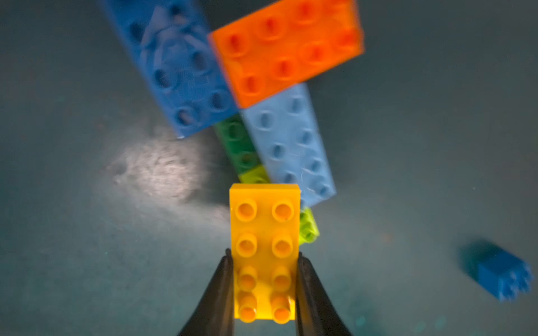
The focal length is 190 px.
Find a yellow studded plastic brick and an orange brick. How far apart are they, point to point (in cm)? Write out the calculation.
Yellow studded plastic brick: pixel (264, 205), depth ≈ 8.3 cm
Orange brick: pixel (298, 37), depth ≈ 8.5 cm
Offset in the image plane ≈ 7.2 cm
Depth offset = 8.5 − 8.3 = 0.2 cm
Straight-line distance = √(offset in the image plane² + depth offset²) = √(7.2² + 0.2²) = 7.2 cm
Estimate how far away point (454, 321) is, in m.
0.220
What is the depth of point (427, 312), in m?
0.205
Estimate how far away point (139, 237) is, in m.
0.122
